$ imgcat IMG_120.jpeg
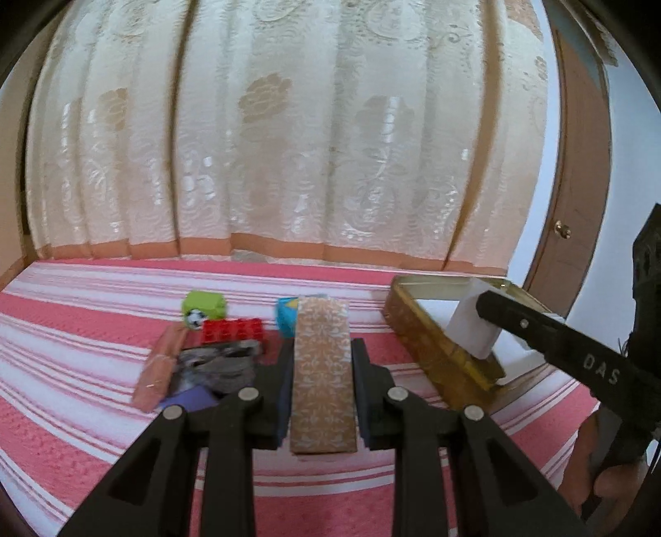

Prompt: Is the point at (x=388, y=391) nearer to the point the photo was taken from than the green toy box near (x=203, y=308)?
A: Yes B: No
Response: A

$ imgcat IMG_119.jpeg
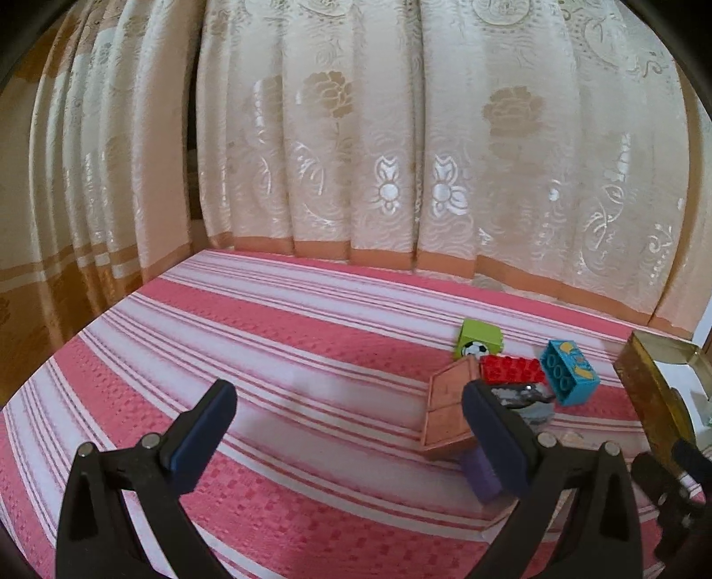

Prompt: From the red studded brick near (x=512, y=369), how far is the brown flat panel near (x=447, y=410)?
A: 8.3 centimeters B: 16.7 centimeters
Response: A

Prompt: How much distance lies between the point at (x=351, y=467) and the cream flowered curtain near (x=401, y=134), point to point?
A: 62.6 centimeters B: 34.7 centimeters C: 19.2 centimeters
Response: B

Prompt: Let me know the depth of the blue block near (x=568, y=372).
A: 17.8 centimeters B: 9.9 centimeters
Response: A

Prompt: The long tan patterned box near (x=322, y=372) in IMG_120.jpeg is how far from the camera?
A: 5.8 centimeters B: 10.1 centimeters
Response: B

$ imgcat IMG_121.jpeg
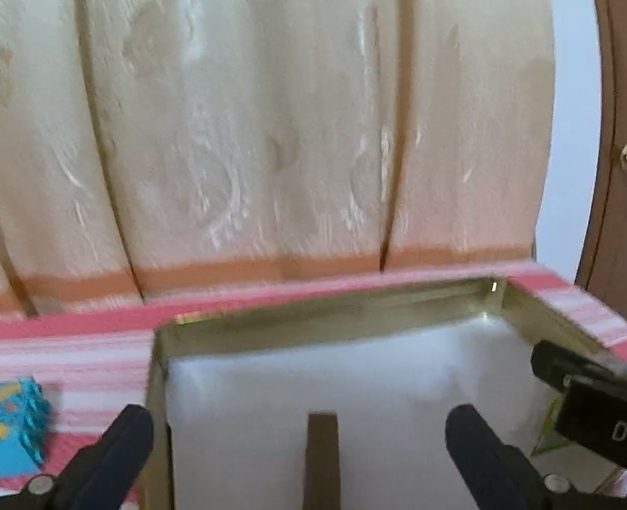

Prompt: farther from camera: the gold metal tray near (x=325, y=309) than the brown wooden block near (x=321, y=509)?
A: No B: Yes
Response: B

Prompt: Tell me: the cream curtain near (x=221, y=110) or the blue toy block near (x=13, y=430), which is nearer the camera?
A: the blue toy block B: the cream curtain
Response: A

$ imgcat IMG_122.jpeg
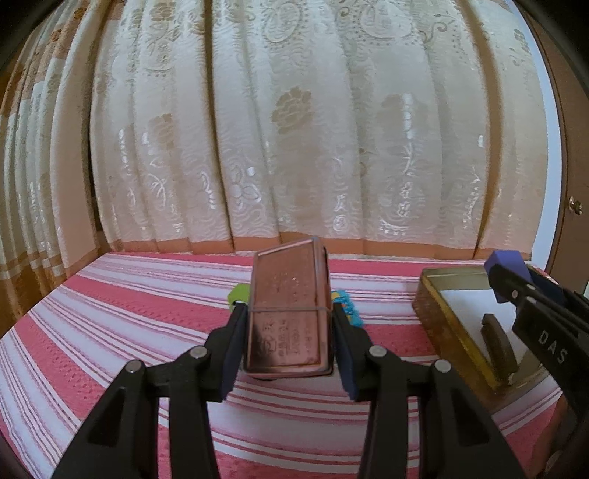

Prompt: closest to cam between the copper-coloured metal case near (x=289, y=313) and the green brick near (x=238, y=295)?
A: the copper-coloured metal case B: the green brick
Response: A

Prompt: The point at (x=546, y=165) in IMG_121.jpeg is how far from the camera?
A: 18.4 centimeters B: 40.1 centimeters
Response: B

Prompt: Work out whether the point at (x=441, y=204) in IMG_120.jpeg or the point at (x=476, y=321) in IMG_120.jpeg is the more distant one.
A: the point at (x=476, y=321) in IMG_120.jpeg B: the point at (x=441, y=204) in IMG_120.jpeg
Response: B

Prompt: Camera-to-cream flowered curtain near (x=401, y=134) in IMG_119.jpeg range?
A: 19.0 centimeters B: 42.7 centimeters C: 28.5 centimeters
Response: C

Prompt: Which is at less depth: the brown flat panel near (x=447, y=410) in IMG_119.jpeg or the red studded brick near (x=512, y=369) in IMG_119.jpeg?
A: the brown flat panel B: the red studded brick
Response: A

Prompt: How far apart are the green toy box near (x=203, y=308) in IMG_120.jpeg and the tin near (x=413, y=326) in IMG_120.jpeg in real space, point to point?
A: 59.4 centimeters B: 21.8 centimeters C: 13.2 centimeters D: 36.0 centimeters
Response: B

